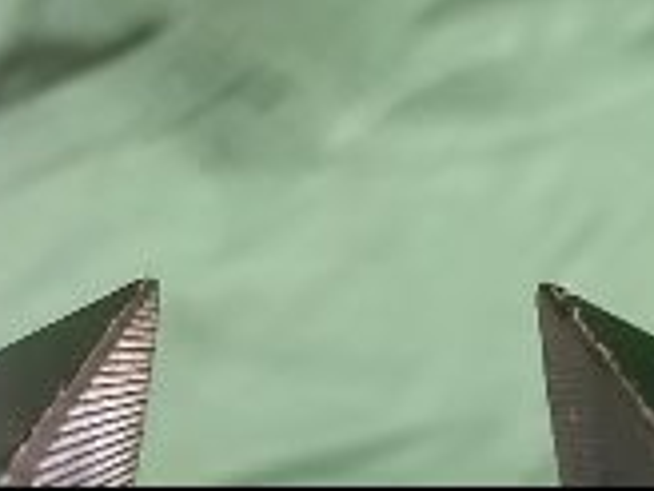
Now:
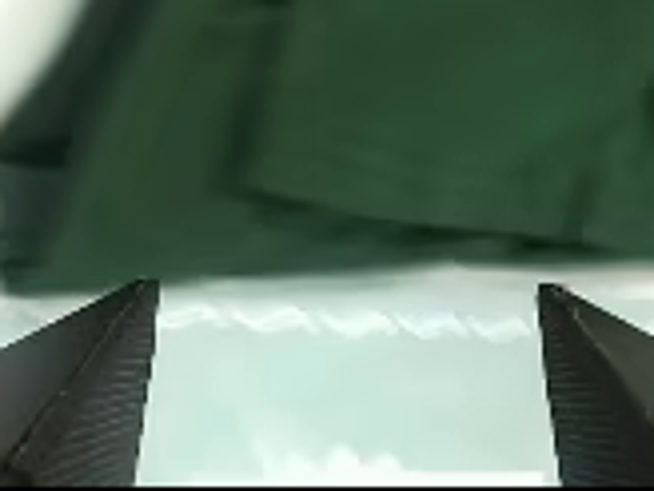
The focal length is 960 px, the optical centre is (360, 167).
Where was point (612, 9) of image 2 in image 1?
out of view
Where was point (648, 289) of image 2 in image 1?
out of view
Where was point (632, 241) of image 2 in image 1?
out of view
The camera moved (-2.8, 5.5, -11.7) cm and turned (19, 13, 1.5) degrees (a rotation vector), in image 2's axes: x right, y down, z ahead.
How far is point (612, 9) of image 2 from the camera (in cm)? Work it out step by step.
In image 1: out of view, so can't triangulate
Estimated depth ~ 37.1 cm
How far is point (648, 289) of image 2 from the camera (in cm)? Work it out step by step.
In image 1: out of view, so can't triangulate
Estimated depth ~ 42.6 cm
